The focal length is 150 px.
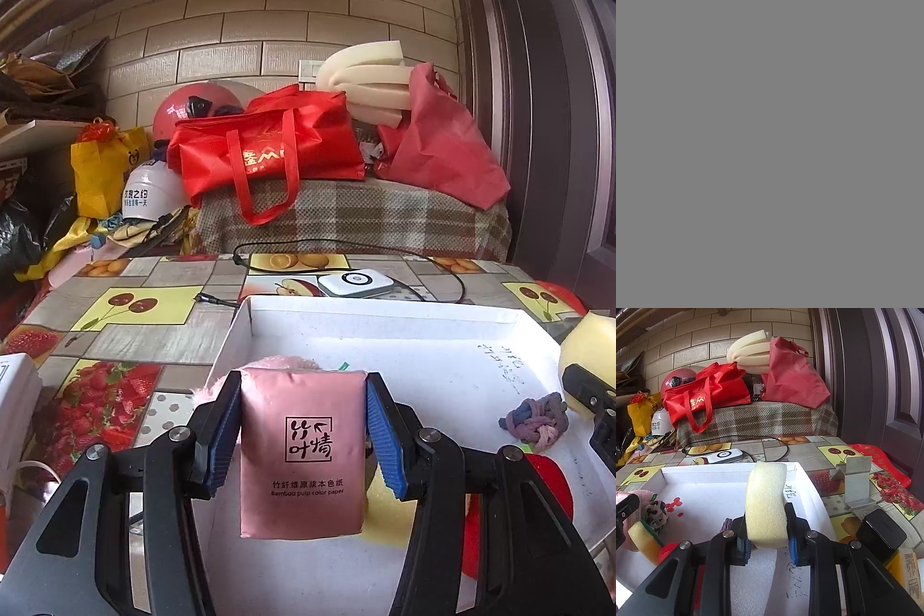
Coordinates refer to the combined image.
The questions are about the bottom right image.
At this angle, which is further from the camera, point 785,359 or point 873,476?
point 785,359

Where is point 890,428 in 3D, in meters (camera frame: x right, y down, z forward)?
(0.523, -0.155, 0.465)

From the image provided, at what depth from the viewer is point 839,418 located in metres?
0.611

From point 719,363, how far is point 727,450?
0.700 meters

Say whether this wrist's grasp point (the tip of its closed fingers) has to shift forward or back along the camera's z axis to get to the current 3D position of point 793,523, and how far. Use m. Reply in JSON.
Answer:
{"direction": "back", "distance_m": 0.041}

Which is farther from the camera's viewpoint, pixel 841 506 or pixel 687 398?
pixel 687 398

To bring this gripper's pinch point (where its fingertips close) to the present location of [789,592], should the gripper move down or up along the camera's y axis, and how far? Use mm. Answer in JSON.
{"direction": "down", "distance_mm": 87}

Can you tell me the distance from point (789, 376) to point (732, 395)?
0.244 m

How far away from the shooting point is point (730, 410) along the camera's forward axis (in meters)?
0.562

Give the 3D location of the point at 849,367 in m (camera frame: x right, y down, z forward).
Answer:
(0.354, -0.430, 0.482)

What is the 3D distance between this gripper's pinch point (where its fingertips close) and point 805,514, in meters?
0.096

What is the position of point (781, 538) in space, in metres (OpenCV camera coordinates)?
(0.007, 0.046, 0.080)

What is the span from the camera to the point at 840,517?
0.637 feet

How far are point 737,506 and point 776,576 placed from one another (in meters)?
0.127

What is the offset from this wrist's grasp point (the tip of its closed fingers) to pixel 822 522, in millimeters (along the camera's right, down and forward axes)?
(60, 28, 25)

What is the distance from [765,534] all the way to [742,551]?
0.019m

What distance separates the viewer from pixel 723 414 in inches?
22.24

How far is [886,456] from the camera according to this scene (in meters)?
0.495

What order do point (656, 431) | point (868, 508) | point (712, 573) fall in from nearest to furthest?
1. point (712, 573)
2. point (868, 508)
3. point (656, 431)

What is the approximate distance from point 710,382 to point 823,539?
623 millimetres

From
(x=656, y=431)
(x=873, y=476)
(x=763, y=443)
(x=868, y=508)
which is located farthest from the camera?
(x=656, y=431)

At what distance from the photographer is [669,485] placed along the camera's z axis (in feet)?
0.869

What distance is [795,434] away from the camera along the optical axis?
23.22 inches

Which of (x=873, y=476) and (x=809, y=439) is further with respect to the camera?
(x=809, y=439)

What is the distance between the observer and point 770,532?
8.0 centimetres

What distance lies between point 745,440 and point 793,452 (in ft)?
0.900

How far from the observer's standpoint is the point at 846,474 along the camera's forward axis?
0.214 metres
